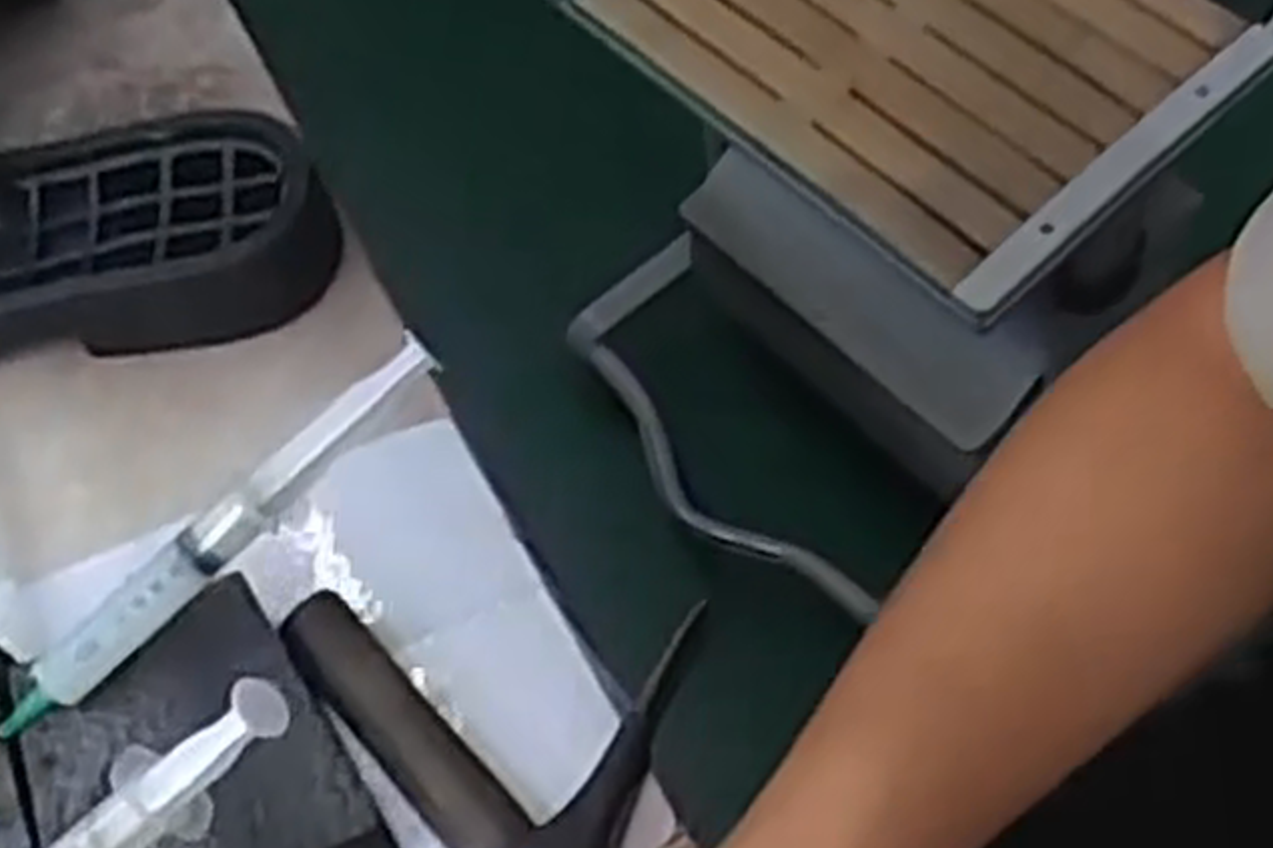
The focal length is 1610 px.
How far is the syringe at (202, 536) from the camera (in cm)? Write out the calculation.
Opposite edges: (2, 736), (422, 345)
Physical span ≈ 16.9 cm
Span in pixels = sqrt((422 - 2)^2 + (736 - 345)^2) = 574 px
Distance = focal length * physical span / span in pixels = 1610 * 16.9 / 574 = 47.4 cm
